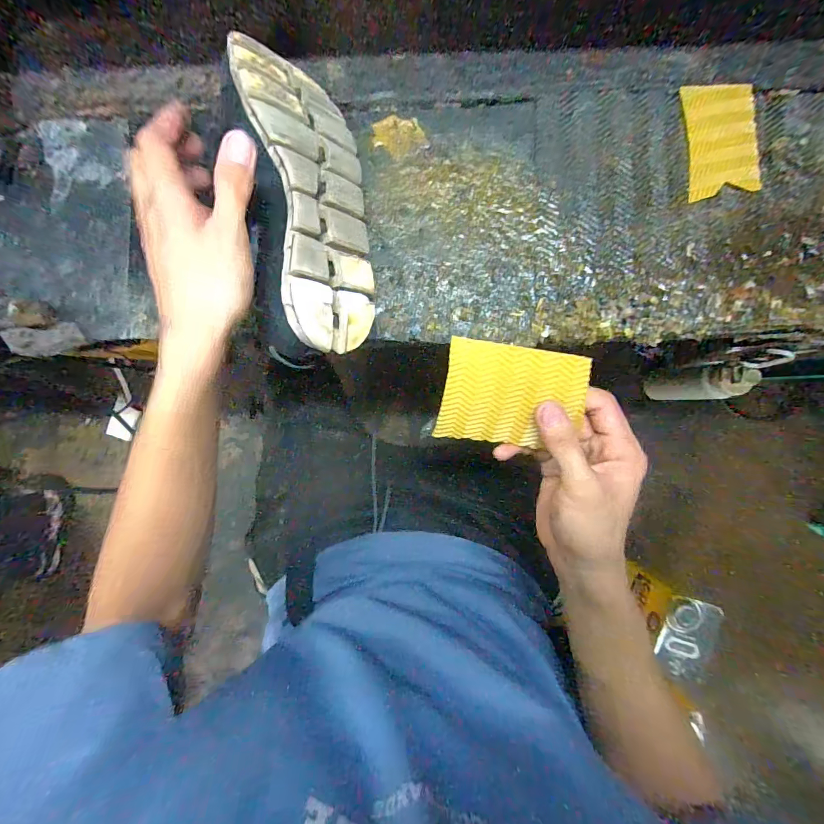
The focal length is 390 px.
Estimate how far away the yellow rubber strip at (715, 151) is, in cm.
37.1
